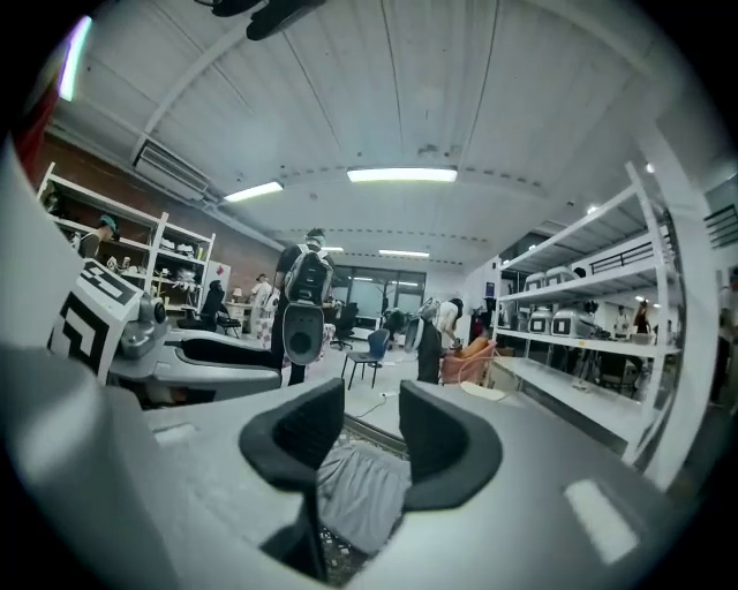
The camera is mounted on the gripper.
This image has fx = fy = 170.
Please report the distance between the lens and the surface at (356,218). about 3.52 meters
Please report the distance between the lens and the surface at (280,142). about 1.64 meters
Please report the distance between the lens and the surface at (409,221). about 3.35 meters
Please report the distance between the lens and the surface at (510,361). about 1.80 meters
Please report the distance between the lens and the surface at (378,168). about 1.65 meters
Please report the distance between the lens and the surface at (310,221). about 3.90 meters
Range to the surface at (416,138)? about 1.50 meters
